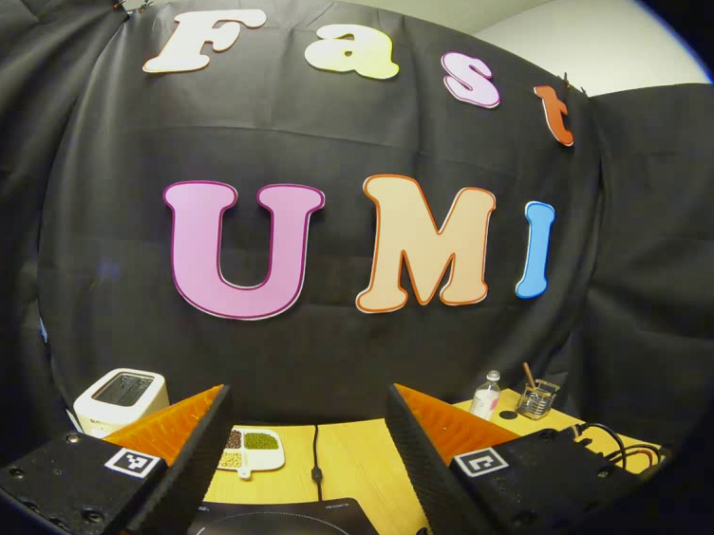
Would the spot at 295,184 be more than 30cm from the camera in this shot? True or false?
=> True
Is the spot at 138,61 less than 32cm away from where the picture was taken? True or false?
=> False
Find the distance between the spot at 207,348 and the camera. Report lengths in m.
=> 0.539m
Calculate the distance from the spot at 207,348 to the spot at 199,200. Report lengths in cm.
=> 33.6cm
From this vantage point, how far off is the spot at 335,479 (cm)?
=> 42.1cm
